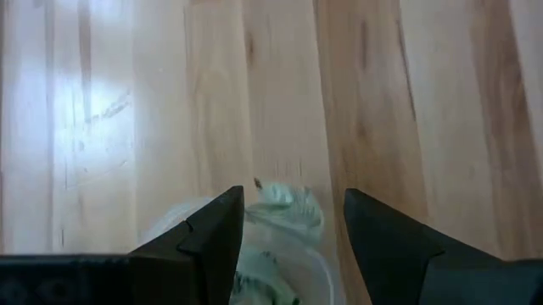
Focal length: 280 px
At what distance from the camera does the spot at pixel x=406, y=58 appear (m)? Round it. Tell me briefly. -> Estimated at 0.14m.
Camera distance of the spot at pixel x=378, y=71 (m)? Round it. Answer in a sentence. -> I'd say 0.14m.
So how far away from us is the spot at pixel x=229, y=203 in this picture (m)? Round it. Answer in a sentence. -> That's 0.09m.
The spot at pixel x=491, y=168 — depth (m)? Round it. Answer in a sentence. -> That's 0.12m.
